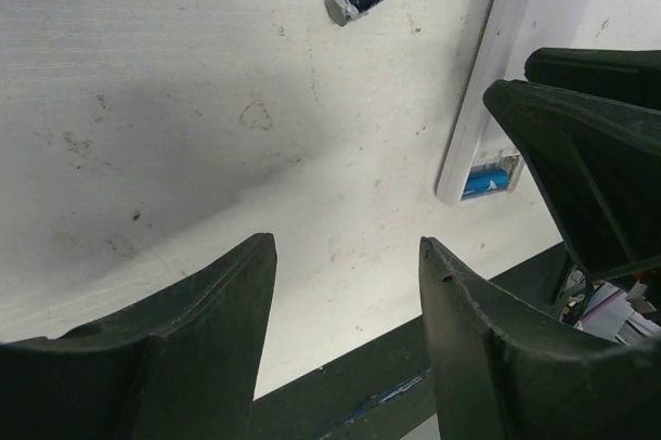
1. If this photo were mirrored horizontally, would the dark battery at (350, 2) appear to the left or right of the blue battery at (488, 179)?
right
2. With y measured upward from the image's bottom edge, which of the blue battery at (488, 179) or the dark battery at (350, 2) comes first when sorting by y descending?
the dark battery
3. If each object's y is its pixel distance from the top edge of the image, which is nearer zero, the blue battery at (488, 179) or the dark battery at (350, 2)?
the dark battery
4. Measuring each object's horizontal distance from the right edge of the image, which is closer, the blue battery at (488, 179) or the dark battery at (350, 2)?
the blue battery
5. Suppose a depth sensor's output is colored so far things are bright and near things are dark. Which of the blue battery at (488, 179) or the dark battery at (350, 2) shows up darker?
the dark battery
